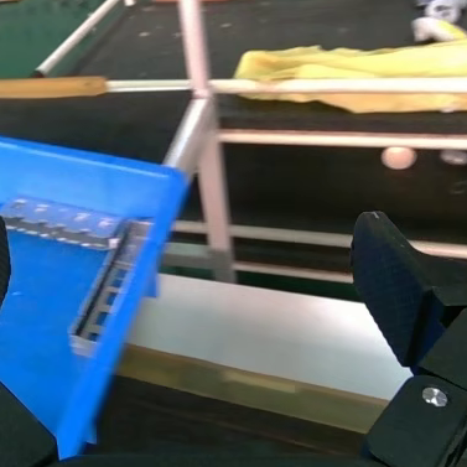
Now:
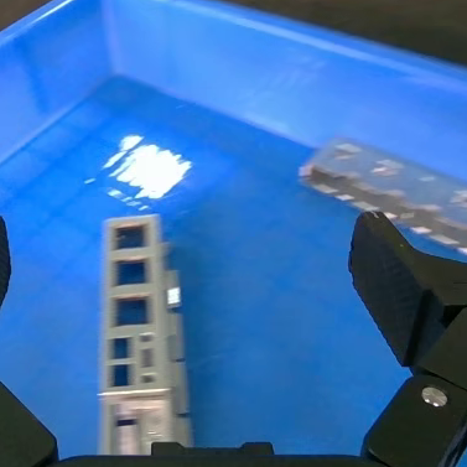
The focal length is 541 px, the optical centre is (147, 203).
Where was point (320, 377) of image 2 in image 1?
[3, 329]
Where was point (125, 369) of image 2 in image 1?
out of view
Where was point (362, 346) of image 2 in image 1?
[27, 308]
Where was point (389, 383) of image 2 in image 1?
[41, 323]
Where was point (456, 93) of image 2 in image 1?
[60, 161]
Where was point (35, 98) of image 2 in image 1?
out of view
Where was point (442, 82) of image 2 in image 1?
[52, 157]
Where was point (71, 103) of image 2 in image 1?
out of view
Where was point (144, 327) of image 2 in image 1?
out of view
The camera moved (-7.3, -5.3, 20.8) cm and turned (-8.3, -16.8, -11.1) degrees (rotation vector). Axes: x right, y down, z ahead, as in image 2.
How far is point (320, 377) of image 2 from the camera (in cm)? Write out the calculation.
In image 1: (3, 329)
Lens distortion: small
With the camera's turn undone = (3, 329) rotated by (8.3, 16.8, 11.1) degrees = (153, 232)
Parallax in x = 153 - 320 = -167 px
Pixels from centre = 153 - 147 = 6 px
Depth = (focal length × move right - pixels from centre × move ahead) / parallax = (541 × (-7.3) - 6 × 20.8) / (-167) = (-3949.3 - 124.8) / (-167) = -4074.1 / (-167) = 24.4 cm
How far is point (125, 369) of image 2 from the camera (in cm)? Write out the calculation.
In image 1: out of view, so can't triangulate
Depth ≈ 21.9 cm
